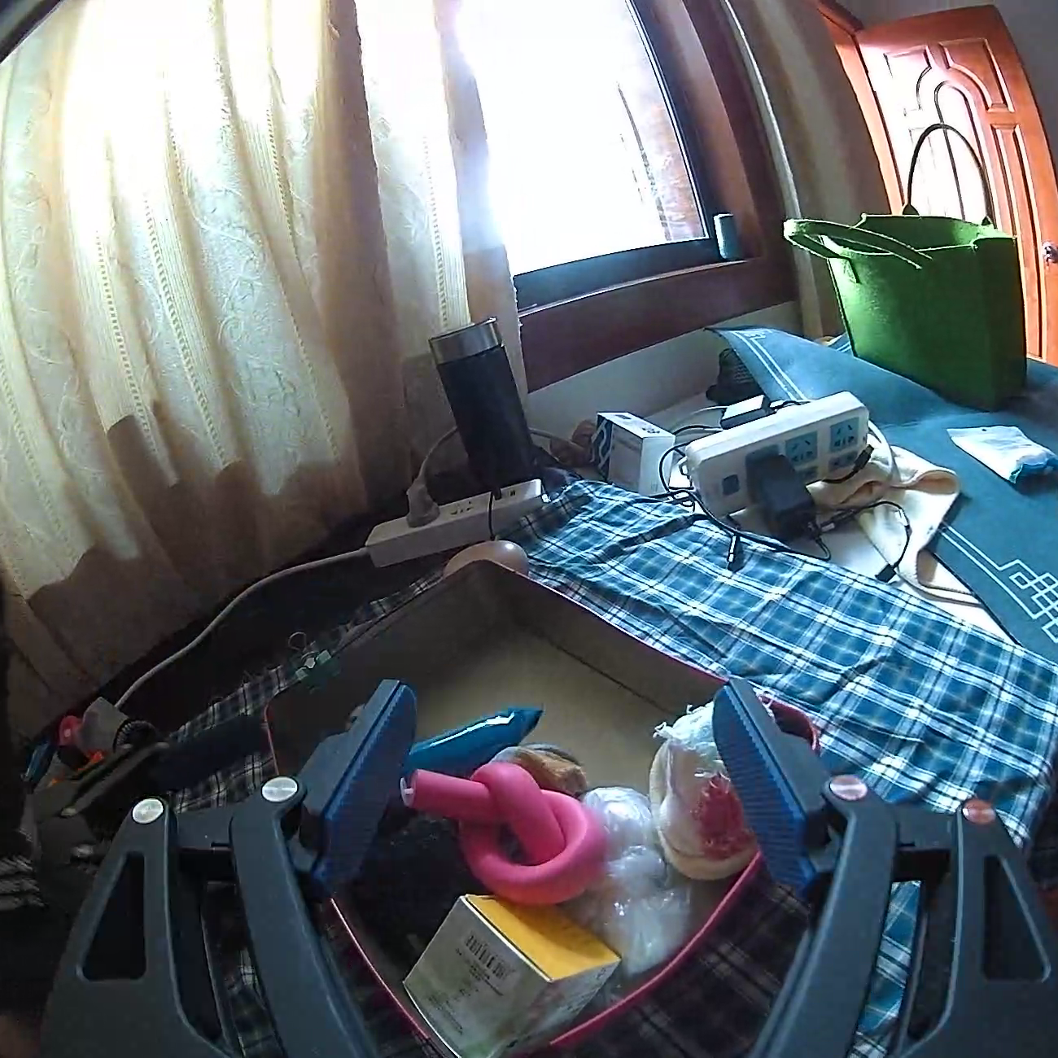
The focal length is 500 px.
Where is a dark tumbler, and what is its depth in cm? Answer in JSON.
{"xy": [471, 358], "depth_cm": 43.8}
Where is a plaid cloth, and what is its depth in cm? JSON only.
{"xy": [928, 706], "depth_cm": 19.5}
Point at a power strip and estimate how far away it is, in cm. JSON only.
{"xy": [461, 523], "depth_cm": 46.4}
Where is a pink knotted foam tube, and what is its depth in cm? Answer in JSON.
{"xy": [561, 839], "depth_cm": 15.6}
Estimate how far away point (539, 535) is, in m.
0.450
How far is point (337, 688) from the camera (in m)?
0.281
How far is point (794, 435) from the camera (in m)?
0.407
